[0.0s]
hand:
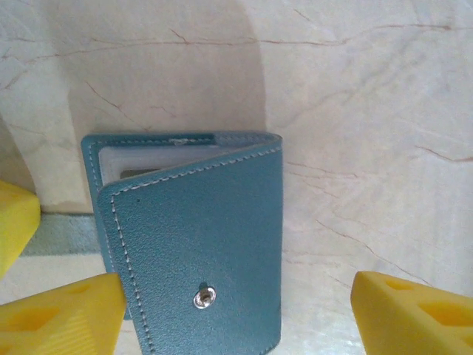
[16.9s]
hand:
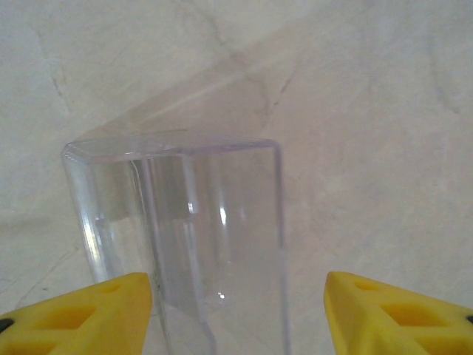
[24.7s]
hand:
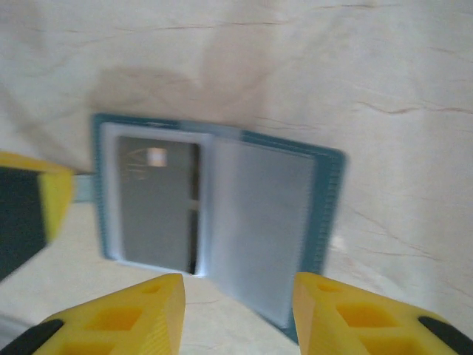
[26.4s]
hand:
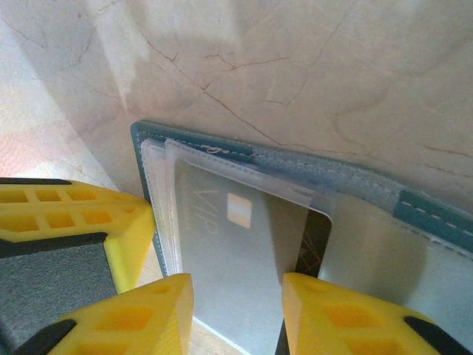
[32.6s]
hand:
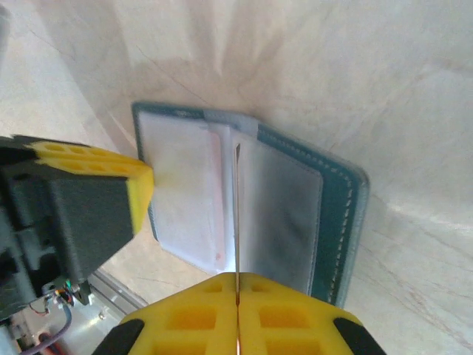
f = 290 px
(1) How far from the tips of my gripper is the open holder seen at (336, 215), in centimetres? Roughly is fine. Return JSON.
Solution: {"estimate_cm": 5}
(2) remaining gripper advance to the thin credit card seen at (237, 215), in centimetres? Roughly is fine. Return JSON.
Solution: {"estimate_cm": 6}
